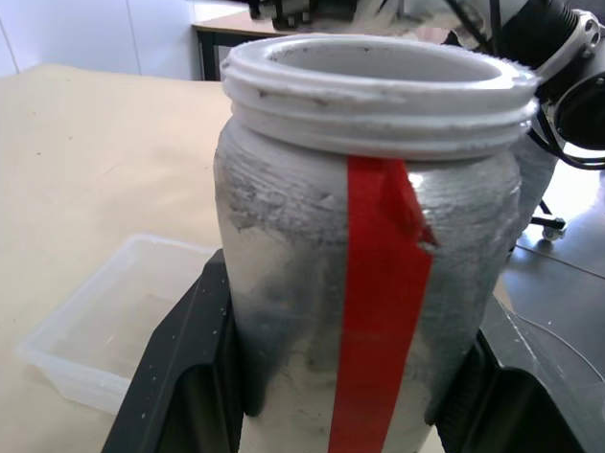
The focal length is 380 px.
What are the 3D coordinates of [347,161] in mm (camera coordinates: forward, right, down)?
(54, 6, -9)

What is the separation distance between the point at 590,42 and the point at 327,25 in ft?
0.600

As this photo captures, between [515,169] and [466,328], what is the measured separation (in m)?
0.028

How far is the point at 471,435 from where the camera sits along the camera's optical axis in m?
0.063

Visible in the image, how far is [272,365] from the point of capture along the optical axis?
61 millimetres

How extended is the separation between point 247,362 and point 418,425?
0.033m

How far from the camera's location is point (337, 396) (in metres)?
0.060

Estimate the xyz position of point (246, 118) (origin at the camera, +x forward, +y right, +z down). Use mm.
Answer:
(57, -8, -16)

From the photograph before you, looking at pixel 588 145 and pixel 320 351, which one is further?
pixel 588 145

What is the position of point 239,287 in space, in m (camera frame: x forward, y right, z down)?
(0.060, -0.010, 0.010)

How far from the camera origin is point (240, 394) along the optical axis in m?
0.070

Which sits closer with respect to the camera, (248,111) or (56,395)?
(248,111)

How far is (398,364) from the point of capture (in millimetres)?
57

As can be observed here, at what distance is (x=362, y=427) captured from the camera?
0.064m

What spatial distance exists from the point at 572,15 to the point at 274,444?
313mm

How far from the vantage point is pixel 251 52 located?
62mm

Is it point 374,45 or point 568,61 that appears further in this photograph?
point 568,61

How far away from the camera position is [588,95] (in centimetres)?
25.1

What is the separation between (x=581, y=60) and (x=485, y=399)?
290mm

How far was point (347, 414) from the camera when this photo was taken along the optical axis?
0.204ft
